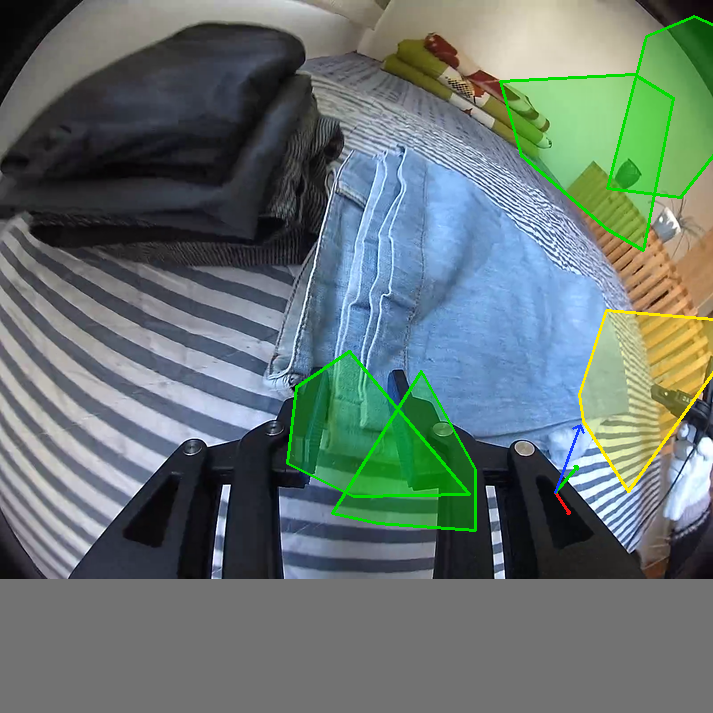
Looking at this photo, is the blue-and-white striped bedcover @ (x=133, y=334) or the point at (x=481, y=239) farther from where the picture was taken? The point at (x=481, y=239), it's more distant.
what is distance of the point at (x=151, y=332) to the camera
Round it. It's roughly 13 cm from the lens.
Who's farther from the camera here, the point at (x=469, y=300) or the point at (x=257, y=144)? Looks like the point at (x=469, y=300).
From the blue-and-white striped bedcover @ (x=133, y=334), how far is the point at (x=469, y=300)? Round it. Close to 23 cm.
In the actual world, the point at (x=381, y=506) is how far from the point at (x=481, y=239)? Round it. About 22 cm apart.
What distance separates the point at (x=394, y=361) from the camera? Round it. Somewhere near 14 cm.
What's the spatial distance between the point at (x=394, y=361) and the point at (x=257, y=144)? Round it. Estimated: 14 cm.
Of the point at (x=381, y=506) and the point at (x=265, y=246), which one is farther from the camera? I think the point at (x=265, y=246).
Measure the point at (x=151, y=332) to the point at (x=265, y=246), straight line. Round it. Just about 9 cm.
